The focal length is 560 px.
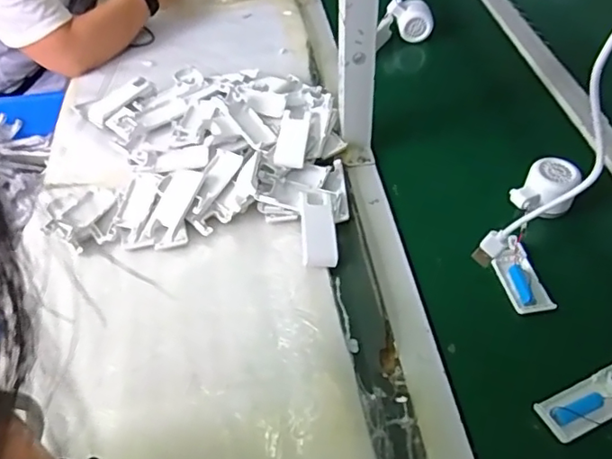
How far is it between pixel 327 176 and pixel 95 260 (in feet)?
0.991

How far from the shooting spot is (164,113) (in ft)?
2.628

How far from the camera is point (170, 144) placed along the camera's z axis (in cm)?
74.4

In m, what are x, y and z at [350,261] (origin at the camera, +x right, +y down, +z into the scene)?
(0.052, 0.037, 0.652)

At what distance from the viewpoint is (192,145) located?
73.7 cm

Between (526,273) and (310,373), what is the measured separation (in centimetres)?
27.8

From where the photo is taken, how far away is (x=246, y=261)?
2.143 ft

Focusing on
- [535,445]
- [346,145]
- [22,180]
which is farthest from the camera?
[22,180]

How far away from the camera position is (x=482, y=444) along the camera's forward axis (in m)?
0.514

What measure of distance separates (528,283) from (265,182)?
0.327 meters

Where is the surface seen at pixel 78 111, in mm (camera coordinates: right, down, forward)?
(-344, -179, 844)

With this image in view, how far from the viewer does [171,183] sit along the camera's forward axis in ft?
2.326

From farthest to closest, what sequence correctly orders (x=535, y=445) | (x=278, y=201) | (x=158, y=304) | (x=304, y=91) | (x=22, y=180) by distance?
(x=22, y=180)
(x=304, y=91)
(x=278, y=201)
(x=158, y=304)
(x=535, y=445)

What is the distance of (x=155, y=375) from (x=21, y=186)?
560mm

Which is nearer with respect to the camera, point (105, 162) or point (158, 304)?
point (158, 304)

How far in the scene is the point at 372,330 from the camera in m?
0.589

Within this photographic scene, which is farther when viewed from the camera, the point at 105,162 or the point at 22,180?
the point at 22,180

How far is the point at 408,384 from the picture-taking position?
1.796ft

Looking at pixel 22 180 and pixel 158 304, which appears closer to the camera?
pixel 158 304

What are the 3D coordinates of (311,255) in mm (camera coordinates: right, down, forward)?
(7, 30, 648)

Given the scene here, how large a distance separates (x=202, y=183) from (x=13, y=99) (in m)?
0.535

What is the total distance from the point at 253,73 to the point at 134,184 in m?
0.275

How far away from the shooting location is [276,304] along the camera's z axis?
0.613 meters
